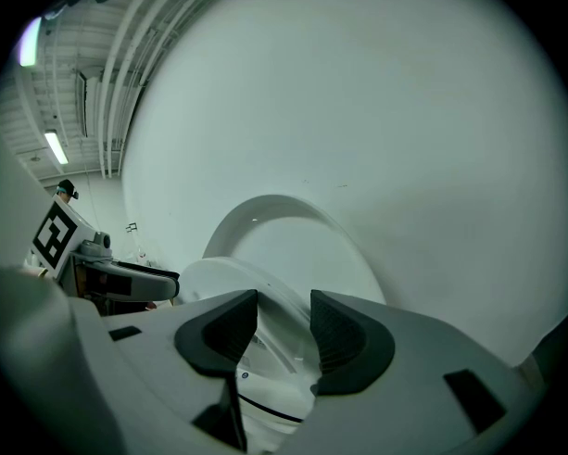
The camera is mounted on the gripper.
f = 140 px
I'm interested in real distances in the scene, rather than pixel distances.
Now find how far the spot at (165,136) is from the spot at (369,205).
942 mm

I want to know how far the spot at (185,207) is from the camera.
488 mm

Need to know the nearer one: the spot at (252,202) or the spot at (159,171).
the spot at (252,202)

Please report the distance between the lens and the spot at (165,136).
513 mm

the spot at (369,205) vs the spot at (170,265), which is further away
the spot at (170,265)

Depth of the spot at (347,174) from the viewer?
225 mm

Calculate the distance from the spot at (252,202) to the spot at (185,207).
428 mm

